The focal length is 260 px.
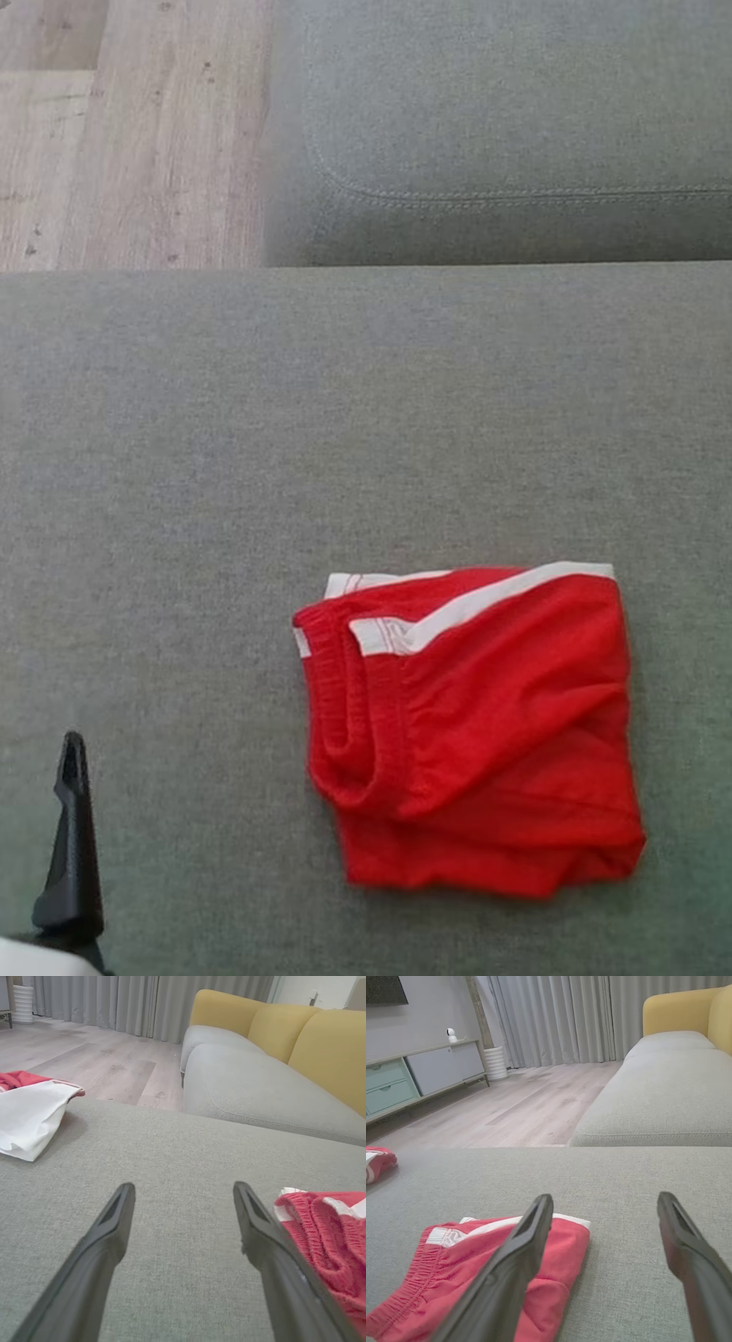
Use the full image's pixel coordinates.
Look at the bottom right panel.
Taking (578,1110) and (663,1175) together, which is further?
(578,1110)

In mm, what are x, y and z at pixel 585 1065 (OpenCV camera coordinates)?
(512, -1294, 3671)

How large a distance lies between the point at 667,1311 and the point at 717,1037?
215.7 cm

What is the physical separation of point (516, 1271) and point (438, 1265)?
193 mm

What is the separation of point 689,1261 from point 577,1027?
409.0 cm

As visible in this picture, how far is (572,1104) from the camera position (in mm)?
2097

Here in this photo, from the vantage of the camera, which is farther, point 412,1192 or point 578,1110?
point 578,1110

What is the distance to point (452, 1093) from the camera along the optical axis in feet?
10.997

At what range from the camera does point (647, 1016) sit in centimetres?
252.0

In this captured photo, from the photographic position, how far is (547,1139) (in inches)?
62.13

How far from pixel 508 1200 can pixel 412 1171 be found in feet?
0.858

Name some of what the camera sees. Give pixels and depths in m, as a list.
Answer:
- garment (447, 1270): 0.236 m

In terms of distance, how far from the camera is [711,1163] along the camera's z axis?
342 mm

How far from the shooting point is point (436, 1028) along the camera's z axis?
3064 mm

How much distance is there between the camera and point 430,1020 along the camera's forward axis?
301.3 centimetres

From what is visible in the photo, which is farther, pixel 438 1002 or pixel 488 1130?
pixel 438 1002

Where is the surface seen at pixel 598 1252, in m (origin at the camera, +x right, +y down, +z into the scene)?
(0.047, 0.090, 0.243)

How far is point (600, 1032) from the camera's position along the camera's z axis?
3.616m
